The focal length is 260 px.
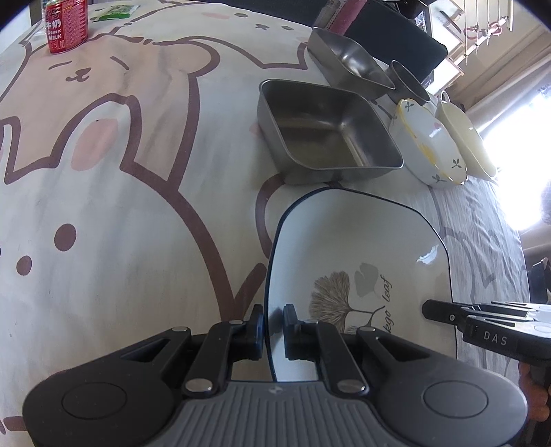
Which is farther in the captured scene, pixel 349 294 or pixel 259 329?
pixel 349 294

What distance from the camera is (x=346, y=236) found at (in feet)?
0.668

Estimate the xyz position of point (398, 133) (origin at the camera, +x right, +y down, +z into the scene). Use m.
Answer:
(0.164, -0.155, 0.285)

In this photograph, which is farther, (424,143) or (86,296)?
(424,143)

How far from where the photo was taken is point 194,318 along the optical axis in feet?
0.537

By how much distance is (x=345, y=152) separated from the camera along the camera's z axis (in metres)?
0.264

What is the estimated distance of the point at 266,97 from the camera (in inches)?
8.17

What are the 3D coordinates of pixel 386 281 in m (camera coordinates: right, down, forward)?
(0.100, 0.026, 0.214)

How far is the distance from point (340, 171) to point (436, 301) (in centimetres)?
14.7

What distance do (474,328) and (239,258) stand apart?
0.660 feet

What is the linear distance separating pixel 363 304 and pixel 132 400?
0.191 meters

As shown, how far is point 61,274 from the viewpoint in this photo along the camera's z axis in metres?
0.136

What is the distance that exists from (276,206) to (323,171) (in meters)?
0.049

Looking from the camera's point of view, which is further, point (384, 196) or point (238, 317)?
point (384, 196)

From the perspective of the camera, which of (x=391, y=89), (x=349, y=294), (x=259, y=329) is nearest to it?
(x=259, y=329)

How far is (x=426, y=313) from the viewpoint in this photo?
0.209 m

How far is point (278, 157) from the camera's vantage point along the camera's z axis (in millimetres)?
195

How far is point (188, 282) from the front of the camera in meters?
0.169

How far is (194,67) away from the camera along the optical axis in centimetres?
23.1

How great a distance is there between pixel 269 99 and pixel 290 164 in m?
0.086

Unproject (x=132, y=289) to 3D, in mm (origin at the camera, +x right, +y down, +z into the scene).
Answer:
(-96, 25, 154)

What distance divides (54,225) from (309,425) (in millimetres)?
207

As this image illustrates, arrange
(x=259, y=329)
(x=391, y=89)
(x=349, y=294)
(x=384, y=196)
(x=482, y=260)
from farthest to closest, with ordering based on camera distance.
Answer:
(x=482, y=260) → (x=391, y=89) → (x=384, y=196) → (x=349, y=294) → (x=259, y=329)
